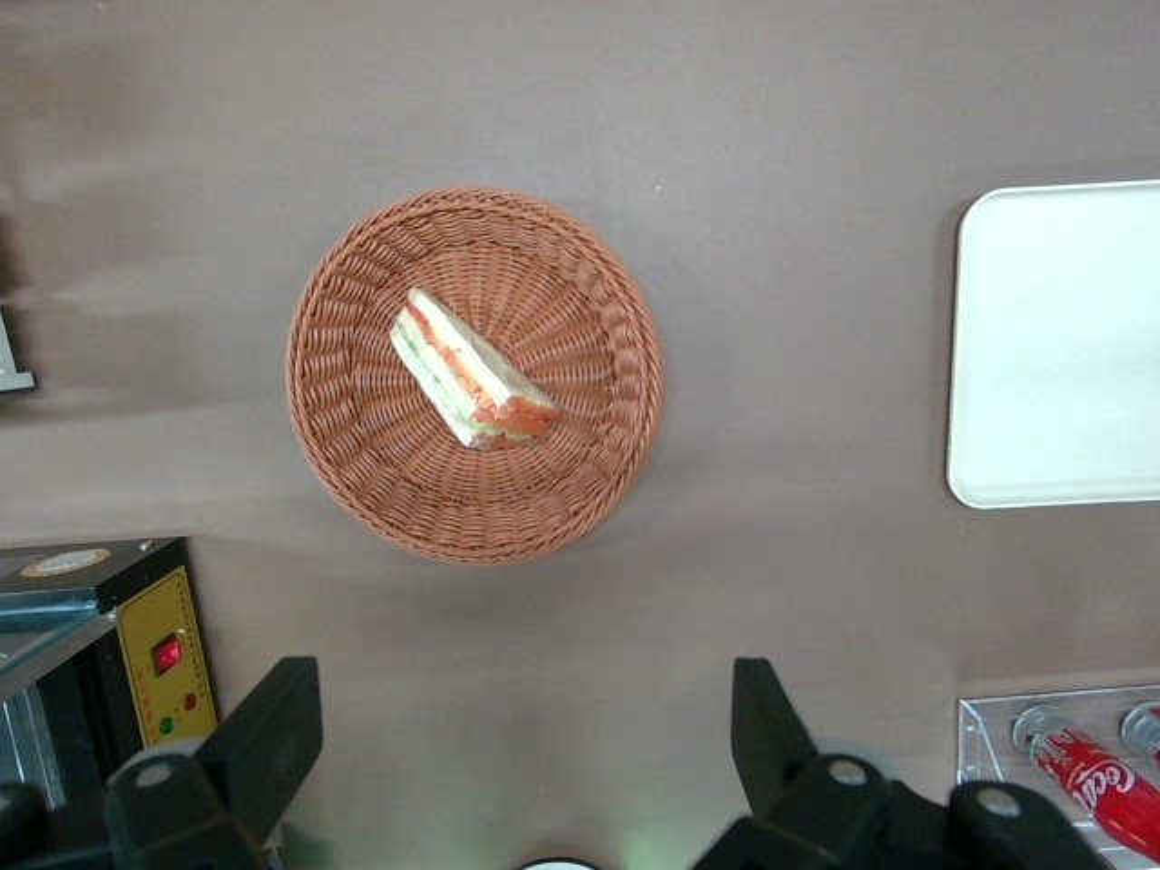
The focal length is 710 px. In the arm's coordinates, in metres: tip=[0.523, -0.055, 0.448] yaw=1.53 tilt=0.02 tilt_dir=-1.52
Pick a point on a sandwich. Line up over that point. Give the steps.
Sandwich: at (468, 372)
Spot straight below the gripper: (579, 420)
Error right in the picture ≈ -0.075 m
Error up in the picture ≈ 0.047 m
Picture right, in the arm's axes = (cos(yaw), sin(yaw)) = (cos(1.53), sin(1.53)) = (0.041, 0.999)
Picture up, in the arm's axes = (-sin(yaw), cos(yaw)) = (-0.999, 0.041)
Move = error right * picture right + error up * picture up = -0.075 * (0.041, 0.999) + 0.047 * (-0.999, 0.041) = (-0.050, -0.073) m
Target = tip + move = (0.523, -0.055) + (-0.050, -0.073) = (0.473, -0.128) m
Length of the move = sqrt((-0.050)^2 + (-0.073)^2) = 0.088 m
Lined up already (within 0.02 m)? 0.088 >= 0.02, so no
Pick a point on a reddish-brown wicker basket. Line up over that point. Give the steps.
Reddish-brown wicker basket: at (365, 492)
Spot straight below the gripper: (579, 420)
Error right in the picture ≈ -0.177 m
Error up in the picture ≈ -0.055 m
Picture right, in the arm's axes = (cos(yaw), sin(yaw)) = (cos(1.53), sin(1.53)) = (0.041, 0.999)
Picture up, in the arm's axes = (-sin(yaw), cos(yaw)) = (-0.999, 0.041)
Move = error right * picture right + error up * picture up = -0.177 * (0.041, 0.999) + (-0.055) * (-0.999, 0.041) = (0.048, -0.179) m
Target = tip + move = (0.523, -0.055) + (0.048, -0.179) = (0.571, -0.234) m
Length of the move = sqrt(0.048^2 + (-0.179)^2) = 0.185 m
Lined up already (within 0.02 m)? 0.185 >= 0.02, so no
